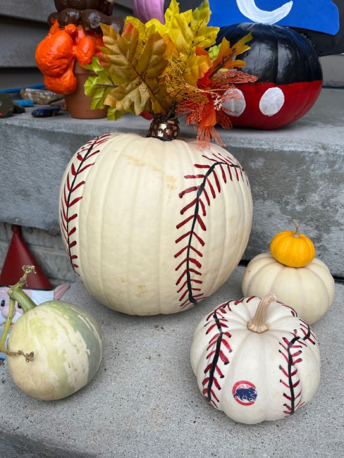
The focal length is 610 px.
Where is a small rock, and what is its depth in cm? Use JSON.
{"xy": [40, 96], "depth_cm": 134.0}
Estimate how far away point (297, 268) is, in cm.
85.1
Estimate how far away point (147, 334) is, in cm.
84.4
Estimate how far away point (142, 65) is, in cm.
77.0
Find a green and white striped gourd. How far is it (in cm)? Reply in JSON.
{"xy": [55, 350], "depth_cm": 70.7}
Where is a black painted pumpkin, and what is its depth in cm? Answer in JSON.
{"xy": [275, 76], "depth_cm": 95.5}
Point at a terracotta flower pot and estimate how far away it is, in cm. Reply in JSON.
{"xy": [81, 99], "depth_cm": 110.2}
